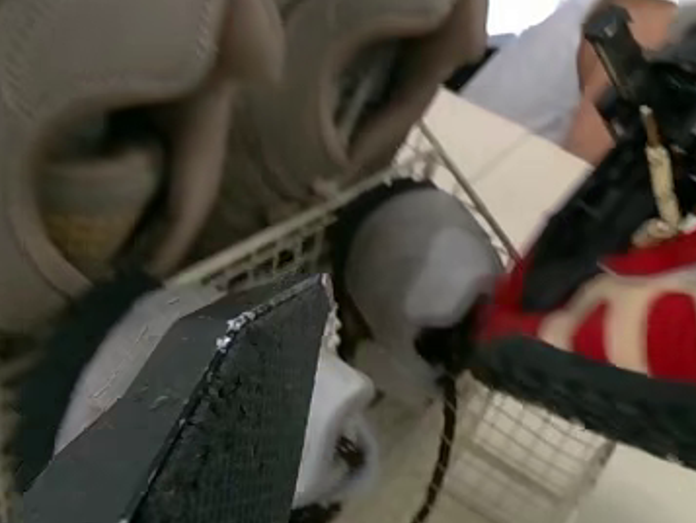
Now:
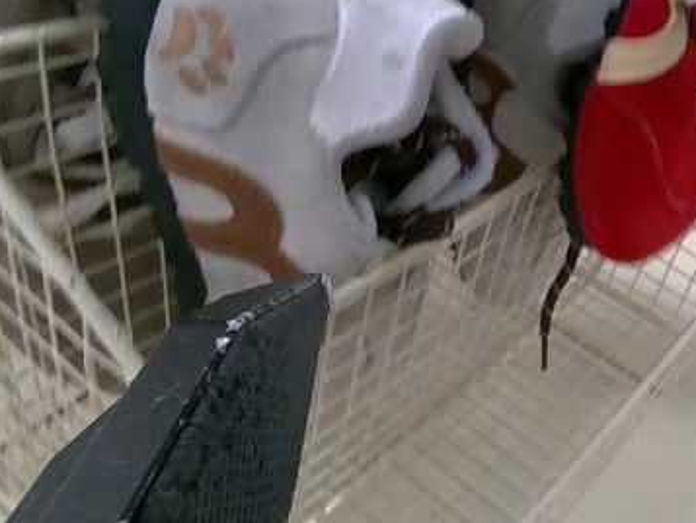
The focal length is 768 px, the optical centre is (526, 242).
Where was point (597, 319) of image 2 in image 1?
[472, 486]
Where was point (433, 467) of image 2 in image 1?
out of view
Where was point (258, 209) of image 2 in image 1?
out of view
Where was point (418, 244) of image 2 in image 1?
out of view
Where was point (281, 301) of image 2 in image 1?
on the gripper
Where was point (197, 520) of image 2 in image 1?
on the gripper
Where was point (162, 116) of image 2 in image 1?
hidden
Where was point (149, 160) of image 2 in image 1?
hidden
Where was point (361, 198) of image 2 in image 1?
out of view
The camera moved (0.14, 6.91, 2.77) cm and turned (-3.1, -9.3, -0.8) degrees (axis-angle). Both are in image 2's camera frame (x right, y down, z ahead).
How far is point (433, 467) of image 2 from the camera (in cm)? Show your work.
Match in image 1: out of view, so can't triangulate
Estimated depth ≈ 31.9 cm
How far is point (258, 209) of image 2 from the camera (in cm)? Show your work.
Match in image 1: out of view, so can't triangulate
Estimated depth ≈ 15.9 cm
